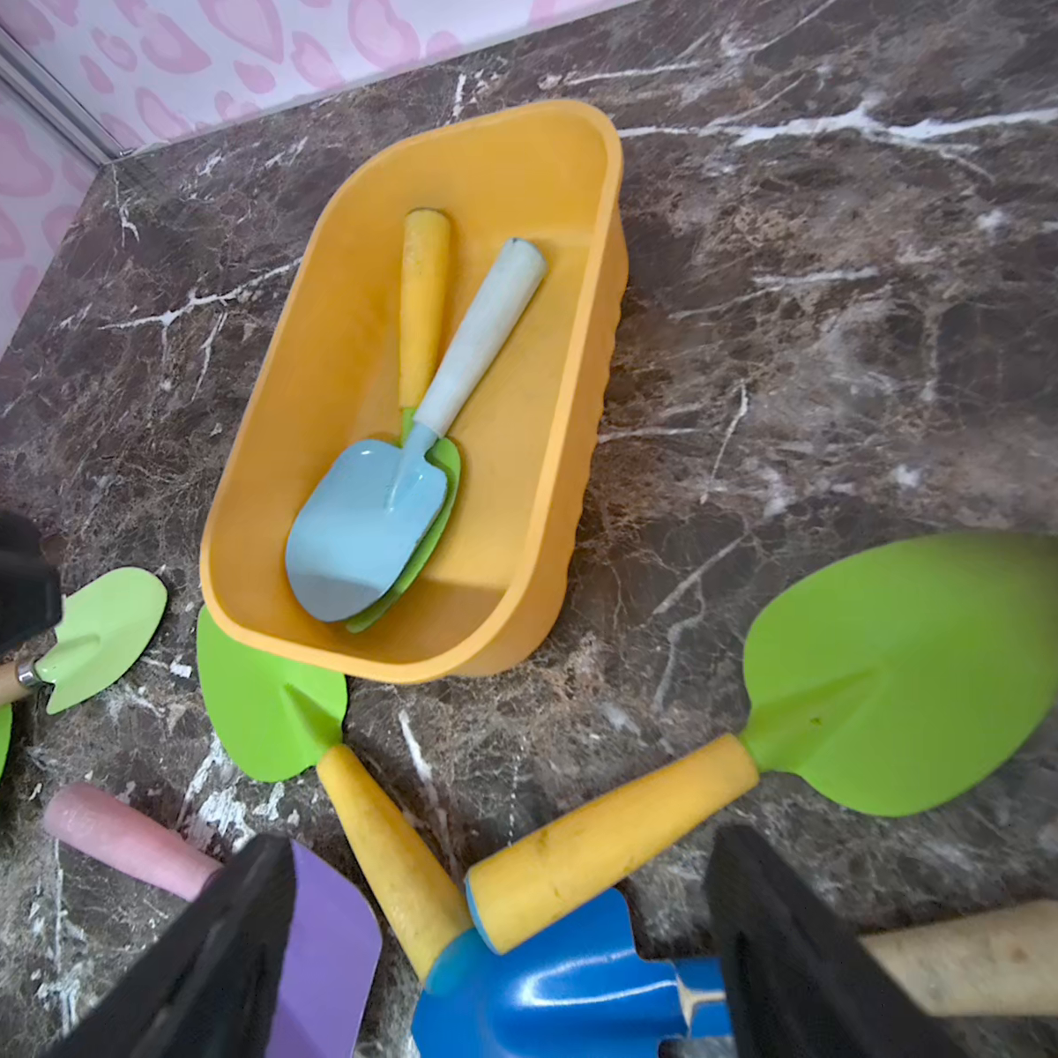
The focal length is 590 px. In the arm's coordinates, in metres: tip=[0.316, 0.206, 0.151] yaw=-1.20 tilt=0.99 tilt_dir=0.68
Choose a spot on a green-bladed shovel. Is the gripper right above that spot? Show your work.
Green-bladed shovel: pixel (912, 668)
Where the gripper would land: (646, 857)
Error right in the image ≈ 0.088 m
Error up in the image ≈ 0.052 m
Image right, in the arm's axes = (cos(yaw), sin(yaw)) = (cos(-1.20), sin(-1.20)) = (0.362, -0.932)
Image up, in the arm's axes = (-sin(yaw), cos(yaw)) = (0.932, 0.362)
Move = error right · image right + error up · image up = 0.088 · (0.362, -0.932) + 0.052 · (0.932, 0.362) = (0.080, -0.063) m
New position = tip + move = (0.316, 0.206) + (0.080, -0.063) = (0.396, 0.143) m
Distance to move = √(0.080² + (-0.063)²) = 0.102 m
Lined up (within 0.02 m)? 0.102 ≥ 0.02, so no
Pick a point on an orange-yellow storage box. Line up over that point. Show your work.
Orange-yellow storage box: pixel (566, 438)
Where the gripper would land: (646, 857)
Error right in the image ≈ -0.005 m
Error up in the image ≈ 0.122 m
Image right, in the arm's axes = (cos(yaw), sin(yaw)) = (cos(-1.20), sin(-1.20)) = (0.362, -0.932)
Image up, in the arm's axes = (-sin(yaw), cos(yaw)) = (0.932, 0.362)
Move = error right · image right + error up · image up = -0.005 · (0.362, -0.932) + 0.122 · (0.932, 0.362) = (0.112, 0.049) m
New position = tip + move = (0.316, 0.206) + (0.112, 0.049) = (0.428, 0.255) m
Distance to move = √(0.112² + 0.049²) = 0.122 m
Lined up before moving (within 0.02 m)? 0.122 ≥ 0.02, so no
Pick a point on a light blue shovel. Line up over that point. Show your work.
Light blue shovel: pixel (363, 533)
Where the gripper would land: (646, 857)
Error right in the image ≈ -0.118 m
Error up in the image ≈ 0.126 m
Image right, in the arm's axes = (cos(yaw), sin(yaw)) = (cos(-1.20), sin(-1.20)) = (0.362, -0.932)
Image up, in the arm's axes = (-sin(yaw), cos(yaw)) = (0.932, 0.362)
Move = error right · image right + error up · image up = -0.118 · (0.362, -0.932) + 0.126 · (0.932, 0.362) = (0.075, 0.156) m
New position = tip + move = (0.316, 0.206) + (0.075, 0.156) = (0.391, 0.362) m
Distance to move = √(0.075² + 0.156²) = 0.173 m
Lined up before moving (within 0.02 m)? 0.173 ≥ 0.02, so no
